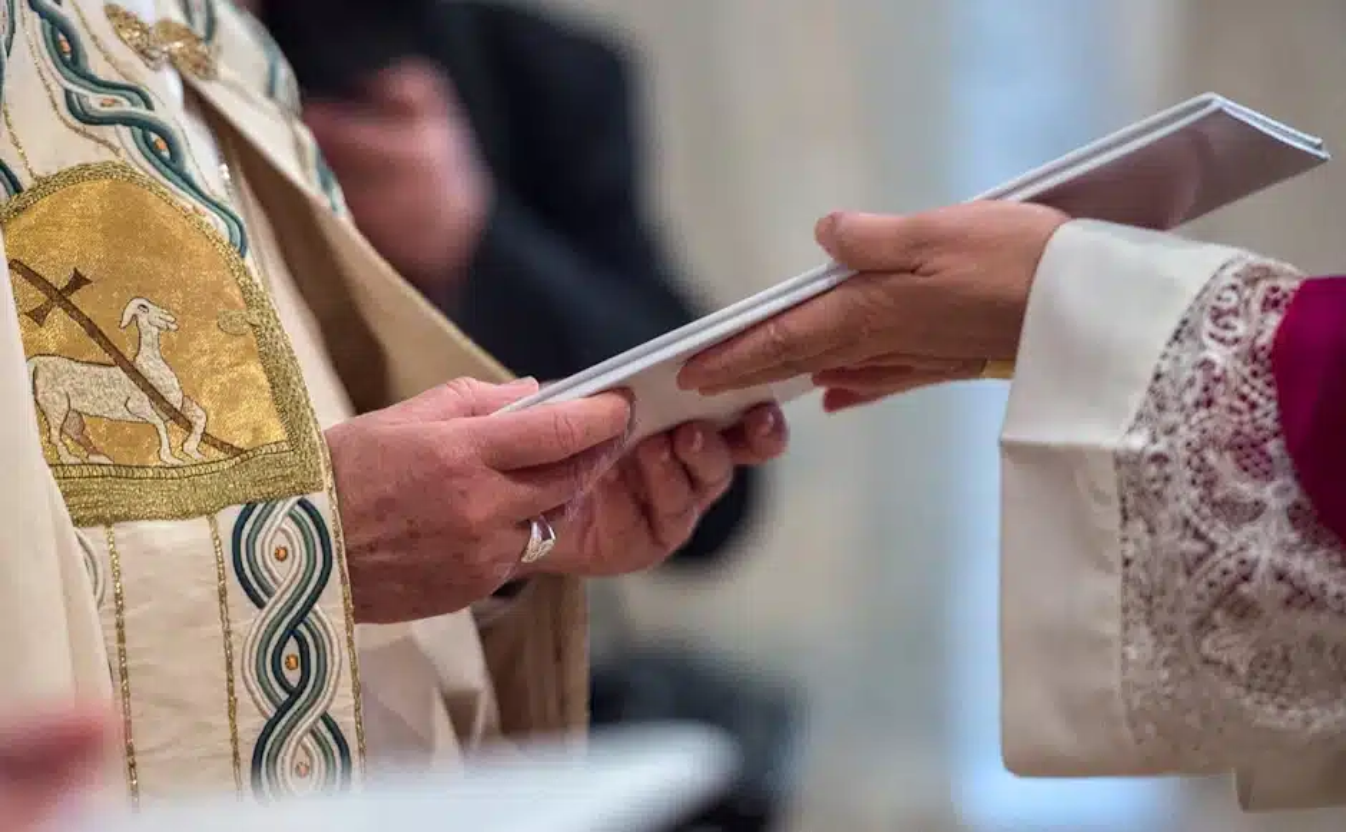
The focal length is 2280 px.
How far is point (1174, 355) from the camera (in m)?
0.761
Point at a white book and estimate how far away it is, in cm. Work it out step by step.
Pixel: (1078, 185)
Edges: (506, 408), (1319, 139)
Apparent span = √((1319 − 506)² + (408 − 139)²) = 856 px
Real span ≈ 31.8 cm
Distance from the camera = focal length × real span ÷ apparent span = 2280 × 31.8 ÷ 856 = 84.7 cm
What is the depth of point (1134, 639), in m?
0.762
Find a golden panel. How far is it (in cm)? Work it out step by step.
Pixel: (152, 354)
Edges: (49, 179), (238, 503)
Apparent span = √((238 − 49)² + (503 − 179)²) = 375 px
Real span ≈ 13.3 cm
Distance from the camera = focal length × real span ÷ apparent span = 2280 × 13.3 ÷ 375 = 80.9 cm
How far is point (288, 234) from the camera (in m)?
0.966
